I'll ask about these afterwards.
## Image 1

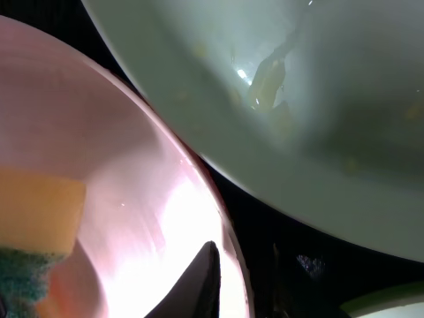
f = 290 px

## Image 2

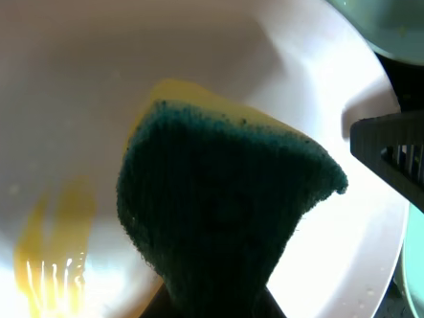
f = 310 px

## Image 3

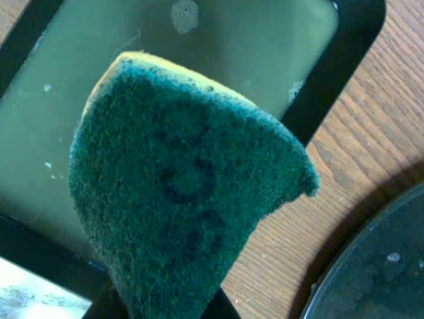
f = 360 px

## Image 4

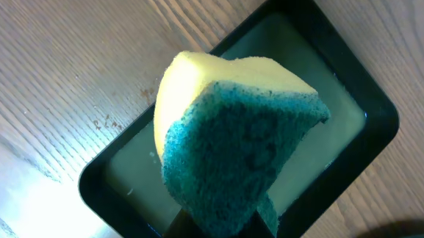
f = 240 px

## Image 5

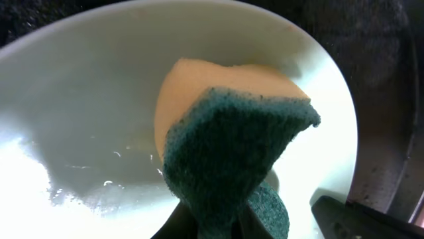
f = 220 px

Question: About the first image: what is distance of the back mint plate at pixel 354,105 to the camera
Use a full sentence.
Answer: The scene depth at the back mint plate at pixel 354,105 is 7.8 cm.

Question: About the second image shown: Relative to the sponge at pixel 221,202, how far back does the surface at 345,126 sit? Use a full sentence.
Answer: The depth gap between the sponge at pixel 221,202 and the farther surface at 345,126 is 5.9 cm.

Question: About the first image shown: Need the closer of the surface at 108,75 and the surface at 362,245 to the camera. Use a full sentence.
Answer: Comparing the surface at 108,75 with the surface at 362,245, the nearer to the camera is the surface at 362,245.

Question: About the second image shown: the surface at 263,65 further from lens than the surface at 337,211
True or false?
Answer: false

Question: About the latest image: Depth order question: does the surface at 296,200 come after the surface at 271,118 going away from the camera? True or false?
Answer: true

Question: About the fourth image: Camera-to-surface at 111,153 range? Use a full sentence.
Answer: The surface at 111,153 is at a depth of 22.3 cm.

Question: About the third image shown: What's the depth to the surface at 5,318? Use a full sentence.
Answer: The camera's distance to the surface at 5,318 comes out to 23.6 cm.

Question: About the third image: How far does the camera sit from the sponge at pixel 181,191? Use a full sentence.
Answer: From the lens, the sponge at pixel 181,191 is about 6.2 cm away.

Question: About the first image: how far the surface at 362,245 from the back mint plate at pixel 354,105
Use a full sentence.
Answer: The segment joining the surface at 362,245 and the back mint plate at pixel 354,105 has a length of 4.0 cm.

